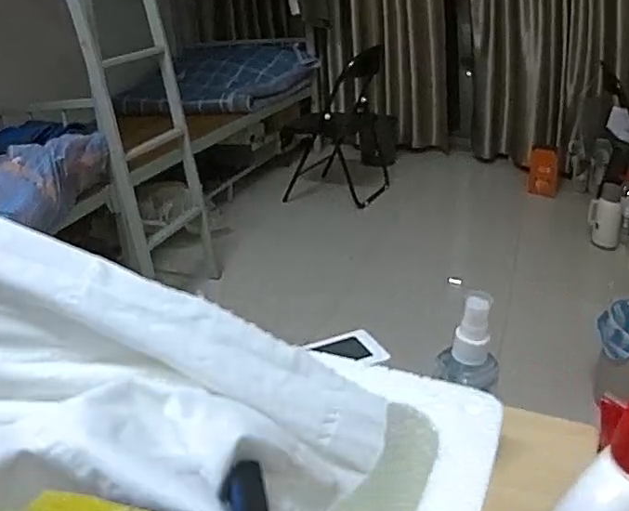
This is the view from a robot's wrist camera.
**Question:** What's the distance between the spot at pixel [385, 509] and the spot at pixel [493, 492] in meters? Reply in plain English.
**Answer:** A string stretched from the spot at pixel [385, 509] to the spot at pixel [493, 492] would measure 0.17 m.

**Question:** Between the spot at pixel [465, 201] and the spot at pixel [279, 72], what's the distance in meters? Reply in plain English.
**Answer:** The 3D distance between the spot at pixel [465, 201] and the spot at pixel [279, 72] comes to 1.25 m.

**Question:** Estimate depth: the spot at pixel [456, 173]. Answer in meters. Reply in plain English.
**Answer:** Measured from the camera, the spot at pixel [456, 173] is 3.21 m away.

